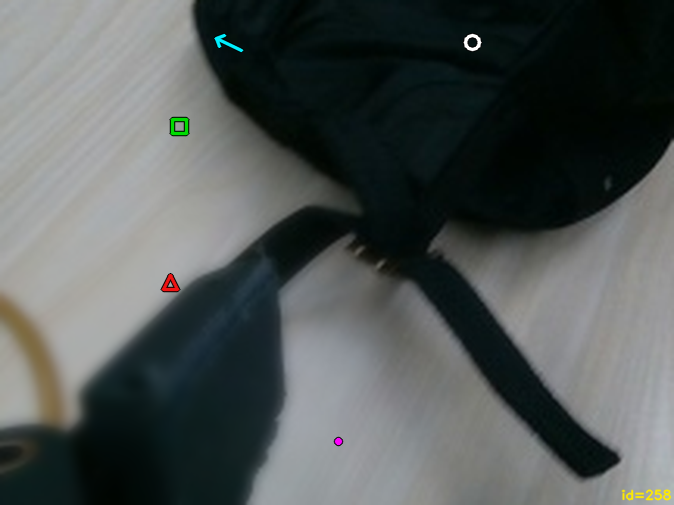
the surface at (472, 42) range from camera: 27.0 centimeters.
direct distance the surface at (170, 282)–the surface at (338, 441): 8.1 centimeters.
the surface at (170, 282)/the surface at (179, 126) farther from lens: The surface at (179, 126).
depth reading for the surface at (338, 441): 19.7 centimeters.
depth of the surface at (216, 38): 26.5 centimeters.
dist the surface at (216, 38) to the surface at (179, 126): 3.7 centimeters.
